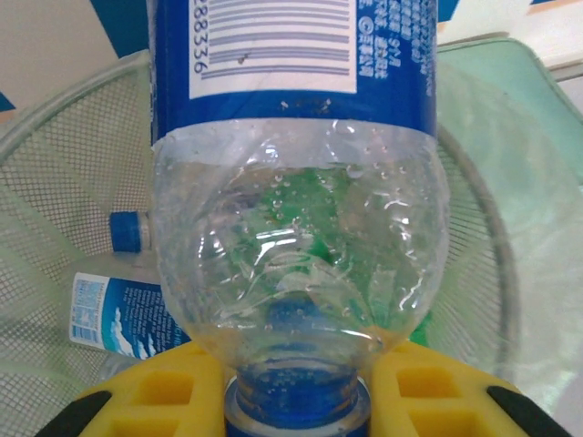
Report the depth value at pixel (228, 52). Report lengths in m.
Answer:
0.064 m, roughly.
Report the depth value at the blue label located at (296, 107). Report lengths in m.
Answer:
0.065 m, roughly.
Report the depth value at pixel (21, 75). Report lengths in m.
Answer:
0.359 m, roughly.
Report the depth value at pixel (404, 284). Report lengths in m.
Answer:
0.072 m, roughly.
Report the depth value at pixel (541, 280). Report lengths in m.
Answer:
0.148 m, roughly.
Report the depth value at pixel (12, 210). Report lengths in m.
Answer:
0.185 m, roughly.
